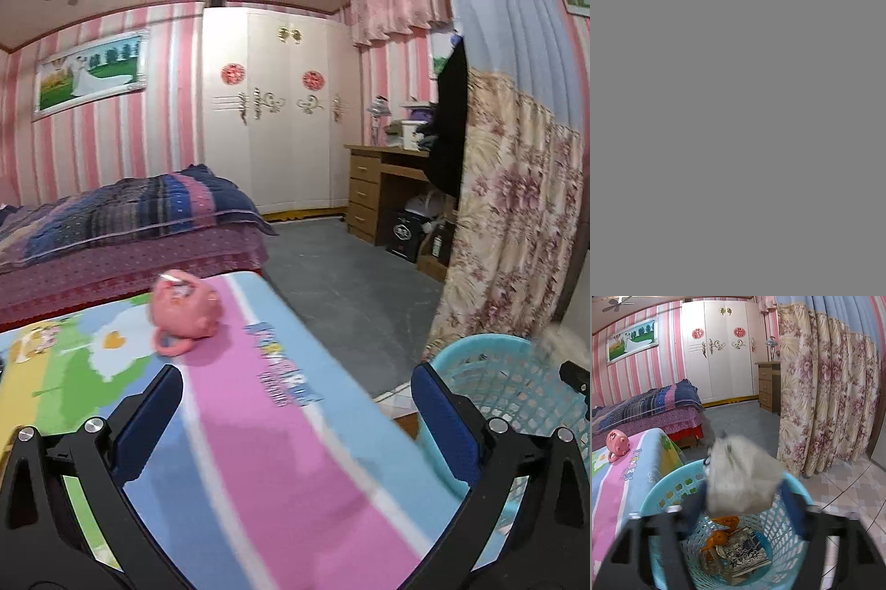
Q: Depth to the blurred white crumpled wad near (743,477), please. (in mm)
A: It's about 102 mm away.
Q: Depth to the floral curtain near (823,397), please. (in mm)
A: It's about 536 mm away.
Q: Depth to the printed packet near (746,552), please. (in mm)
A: It's about 243 mm away.
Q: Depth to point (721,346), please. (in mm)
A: It's about 2037 mm away.
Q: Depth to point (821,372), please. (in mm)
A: It's about 485 mm away.
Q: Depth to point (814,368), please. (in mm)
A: It's about 455 mm away.
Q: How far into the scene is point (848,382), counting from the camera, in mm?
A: About 519 mm.
